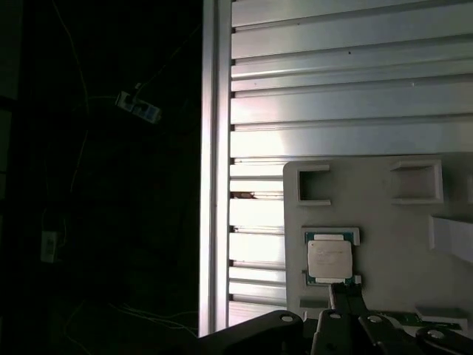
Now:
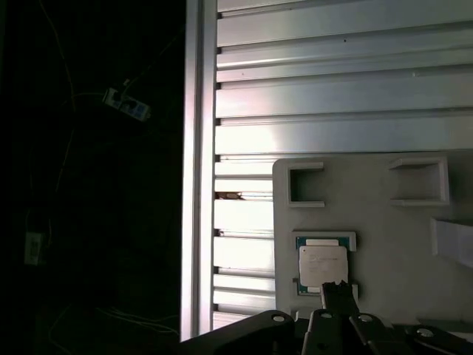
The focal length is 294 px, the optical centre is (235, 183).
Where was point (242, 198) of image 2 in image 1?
[254, 197]
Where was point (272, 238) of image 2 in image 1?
[283, 234]
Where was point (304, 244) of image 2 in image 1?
[312, 239]
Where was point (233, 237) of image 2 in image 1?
[246, 232]
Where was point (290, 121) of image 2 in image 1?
[298, 127]
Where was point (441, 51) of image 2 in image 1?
[438, 62]
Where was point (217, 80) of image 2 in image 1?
[232, 89]
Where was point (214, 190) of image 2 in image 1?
[229, 190]
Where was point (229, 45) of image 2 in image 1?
[242, 57]
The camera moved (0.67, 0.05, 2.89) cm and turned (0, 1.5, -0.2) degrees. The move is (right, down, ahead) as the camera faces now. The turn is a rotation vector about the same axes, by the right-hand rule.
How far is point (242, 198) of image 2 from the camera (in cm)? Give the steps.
In image 1: (254, 197)
Lens distortion: small
Corrected for the turn = (254, 197) rotated by (0, -1.5, 0.2) degrees = (246, 197)
Disparity in x = 246 - 242 = 4 px, too small to triangulate
Depth by eye: about 30.7 cm
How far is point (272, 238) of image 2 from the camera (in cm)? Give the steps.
In image 1: (283, 234)
Lens distortion: small
Corrected for the turn = (283, 234) rotated by (0, -1.5, 0.2) degrees = (275, 234)
Disparity in y = 234 - 238 = -4 px, too small to triangulate
Depth by eye: about 29.4 cm
